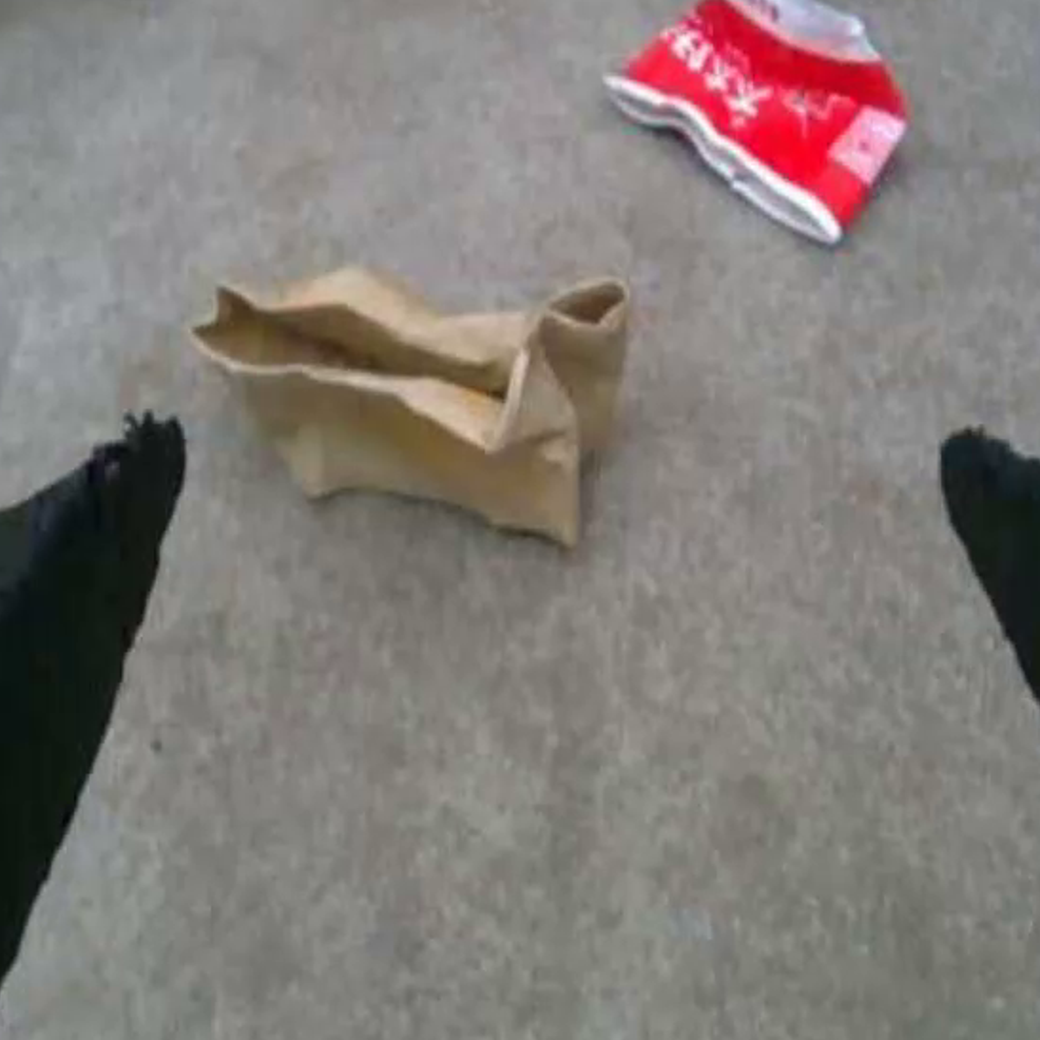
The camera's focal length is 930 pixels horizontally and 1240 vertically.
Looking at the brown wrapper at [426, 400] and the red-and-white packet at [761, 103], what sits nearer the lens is the brown wrapper.
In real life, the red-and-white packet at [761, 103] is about 15 cm long.
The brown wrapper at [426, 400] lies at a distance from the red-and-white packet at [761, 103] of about 28 cm.
